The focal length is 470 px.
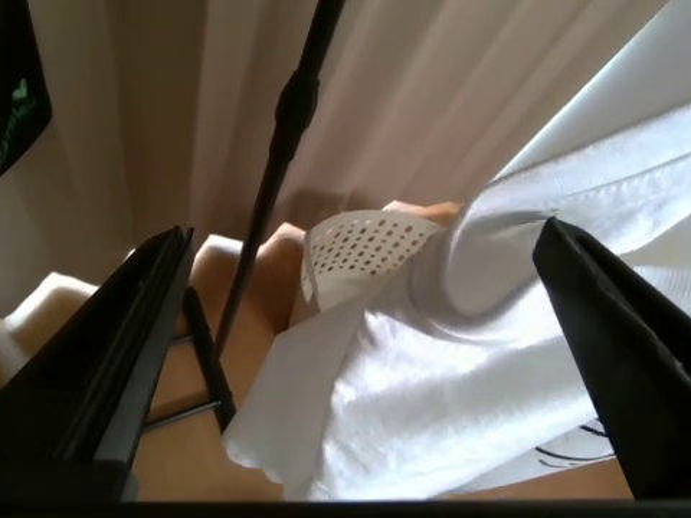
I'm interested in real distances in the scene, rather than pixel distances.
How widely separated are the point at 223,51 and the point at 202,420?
2.460 feet

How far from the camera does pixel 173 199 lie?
0.90 m

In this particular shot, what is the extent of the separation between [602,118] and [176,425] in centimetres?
122.5

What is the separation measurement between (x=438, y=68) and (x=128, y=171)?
1.909 feet

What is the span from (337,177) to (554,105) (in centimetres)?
60.7

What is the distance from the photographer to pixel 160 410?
3.148ft

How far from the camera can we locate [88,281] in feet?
3.34

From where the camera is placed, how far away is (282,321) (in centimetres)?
116.6

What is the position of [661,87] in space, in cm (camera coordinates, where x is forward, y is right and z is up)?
(102.6, 68.9, 37.7)

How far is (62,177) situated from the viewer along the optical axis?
72.1 cm

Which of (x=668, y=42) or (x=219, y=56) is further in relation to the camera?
(x=668, y=42)

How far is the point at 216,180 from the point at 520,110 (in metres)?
0.76

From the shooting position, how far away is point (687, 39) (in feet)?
3.17

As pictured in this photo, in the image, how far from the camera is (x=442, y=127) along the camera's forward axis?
106.2cm

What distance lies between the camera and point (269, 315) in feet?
3.79

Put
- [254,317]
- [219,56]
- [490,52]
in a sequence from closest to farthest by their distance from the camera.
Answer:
1. [219,56]
2. [490,52]
3. [254,317]

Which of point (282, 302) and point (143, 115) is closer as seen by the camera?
point (143, 115)

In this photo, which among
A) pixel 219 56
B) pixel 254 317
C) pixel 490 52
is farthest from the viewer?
pixel 254 317

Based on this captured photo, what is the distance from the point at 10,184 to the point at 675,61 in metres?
1.29

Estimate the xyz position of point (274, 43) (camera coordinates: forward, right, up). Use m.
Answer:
(0.658, -0.103, 0.308)

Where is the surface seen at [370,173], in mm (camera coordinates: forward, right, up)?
(1119, 59, 206)

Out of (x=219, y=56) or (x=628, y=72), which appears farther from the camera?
(x=628, y=72)

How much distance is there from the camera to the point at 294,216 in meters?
1.15
